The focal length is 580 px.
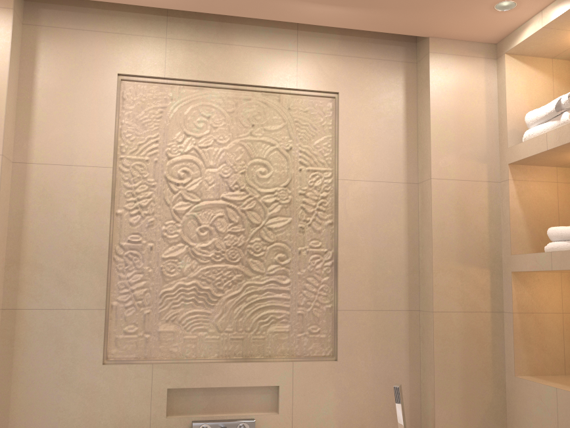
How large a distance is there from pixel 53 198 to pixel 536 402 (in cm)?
231

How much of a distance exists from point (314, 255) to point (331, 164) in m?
0.46

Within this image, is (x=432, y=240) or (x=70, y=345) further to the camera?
(x=432, y=240)

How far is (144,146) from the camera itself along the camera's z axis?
2.75 metres

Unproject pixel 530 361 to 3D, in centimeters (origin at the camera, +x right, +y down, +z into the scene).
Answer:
(116, 69, 272)

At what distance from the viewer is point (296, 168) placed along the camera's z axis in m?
2.88

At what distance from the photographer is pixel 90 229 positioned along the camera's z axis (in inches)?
104

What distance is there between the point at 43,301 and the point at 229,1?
1.54 metres

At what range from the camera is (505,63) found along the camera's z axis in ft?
9.45

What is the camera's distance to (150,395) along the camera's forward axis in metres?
2.60

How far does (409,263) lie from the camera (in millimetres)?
2902

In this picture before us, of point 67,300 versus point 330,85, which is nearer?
point 67,300

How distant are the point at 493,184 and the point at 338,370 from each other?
3.90 feet

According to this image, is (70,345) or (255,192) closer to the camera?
(70,345)

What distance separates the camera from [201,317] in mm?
2706

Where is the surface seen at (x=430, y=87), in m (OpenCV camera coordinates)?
(0.72, -0.63, 2.87)

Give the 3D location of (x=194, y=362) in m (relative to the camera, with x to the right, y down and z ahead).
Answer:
(-0.41, 0.68, 2.67)

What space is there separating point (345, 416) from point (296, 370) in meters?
0.32

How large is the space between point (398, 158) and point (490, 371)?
113 cm

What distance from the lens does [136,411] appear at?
258cm

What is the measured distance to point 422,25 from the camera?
278 cm
